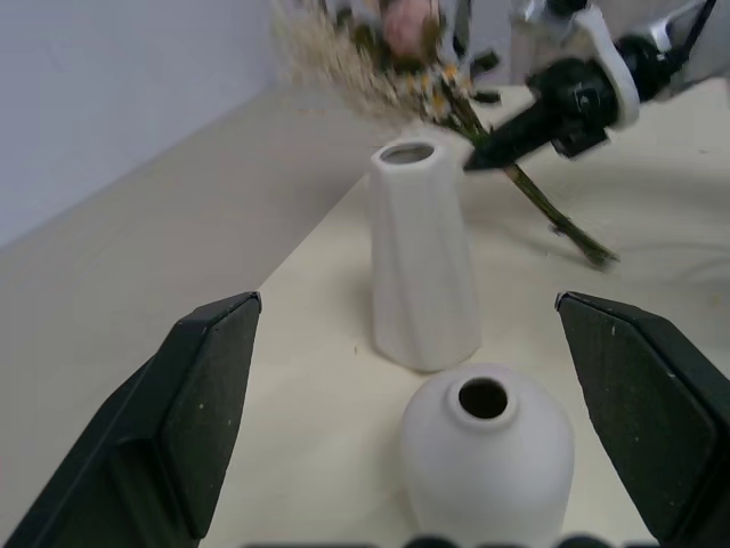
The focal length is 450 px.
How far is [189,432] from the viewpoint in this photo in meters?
0.07

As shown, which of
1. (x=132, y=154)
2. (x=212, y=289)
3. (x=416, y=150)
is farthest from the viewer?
(x=132, y=154)

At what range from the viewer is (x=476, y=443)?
0.534 feet

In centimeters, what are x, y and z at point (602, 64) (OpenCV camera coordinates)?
(15.2, -13.6, 28.4)

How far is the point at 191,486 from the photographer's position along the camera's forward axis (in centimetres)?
6.5

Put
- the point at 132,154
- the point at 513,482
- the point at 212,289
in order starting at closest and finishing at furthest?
the point at 513,482 → the point at 212,289 → the point at 132,154

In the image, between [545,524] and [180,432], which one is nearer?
[180,432]

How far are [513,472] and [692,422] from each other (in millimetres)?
112

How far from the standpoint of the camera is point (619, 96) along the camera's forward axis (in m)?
0.28

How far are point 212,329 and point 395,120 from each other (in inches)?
11.54

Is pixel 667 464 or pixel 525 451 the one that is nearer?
pixel 667 464

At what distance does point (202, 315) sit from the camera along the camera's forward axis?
8.2cm

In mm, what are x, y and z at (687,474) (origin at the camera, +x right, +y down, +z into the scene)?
(46, 28, 63)

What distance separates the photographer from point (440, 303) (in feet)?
0.89

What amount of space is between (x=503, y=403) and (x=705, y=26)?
0.929ft

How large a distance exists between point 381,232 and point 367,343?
4.07 inches

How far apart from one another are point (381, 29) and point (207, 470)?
30.6cm

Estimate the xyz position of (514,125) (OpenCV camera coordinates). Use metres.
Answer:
(0.106, -0.107, 0.316)

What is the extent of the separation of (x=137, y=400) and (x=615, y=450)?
0.268ft

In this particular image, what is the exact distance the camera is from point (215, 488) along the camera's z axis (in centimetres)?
7.4

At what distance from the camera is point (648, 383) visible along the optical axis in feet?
0.23

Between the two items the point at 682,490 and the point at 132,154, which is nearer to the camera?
the point at 682,490

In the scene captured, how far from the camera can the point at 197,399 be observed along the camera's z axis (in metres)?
0.07
